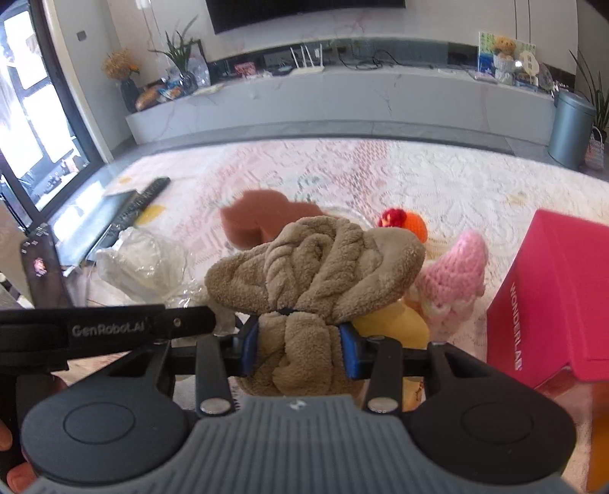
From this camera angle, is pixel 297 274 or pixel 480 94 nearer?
pixel 297 274

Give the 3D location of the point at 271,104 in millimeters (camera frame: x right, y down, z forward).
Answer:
(-179, -950, 1583)

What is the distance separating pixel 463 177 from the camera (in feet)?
1.121

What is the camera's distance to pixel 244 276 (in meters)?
0.134

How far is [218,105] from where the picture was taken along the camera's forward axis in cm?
167.9

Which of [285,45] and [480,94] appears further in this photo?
[285,45]

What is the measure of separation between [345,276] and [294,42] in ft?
6.213

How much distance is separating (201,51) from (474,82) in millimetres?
1800

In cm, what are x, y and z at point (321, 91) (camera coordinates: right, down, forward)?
(11.4, -94.9, 142.7)

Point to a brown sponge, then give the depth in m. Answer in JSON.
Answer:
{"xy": [263, 220], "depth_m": 0.266}

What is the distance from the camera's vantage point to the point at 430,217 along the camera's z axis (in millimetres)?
300

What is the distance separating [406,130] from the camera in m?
1.343

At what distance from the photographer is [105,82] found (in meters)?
1.708

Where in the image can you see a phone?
[42,274]

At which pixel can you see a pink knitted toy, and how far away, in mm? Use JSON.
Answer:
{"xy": [457, 277], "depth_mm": 158}

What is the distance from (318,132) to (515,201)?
1.352 meters

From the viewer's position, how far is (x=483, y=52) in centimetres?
104.8

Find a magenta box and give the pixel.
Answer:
(552, 296)

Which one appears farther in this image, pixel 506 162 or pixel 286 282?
pixel 506 162

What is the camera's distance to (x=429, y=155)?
391 millimetres

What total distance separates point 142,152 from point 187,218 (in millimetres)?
2091

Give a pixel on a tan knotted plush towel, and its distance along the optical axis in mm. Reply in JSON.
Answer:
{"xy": [316, 262], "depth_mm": 121}
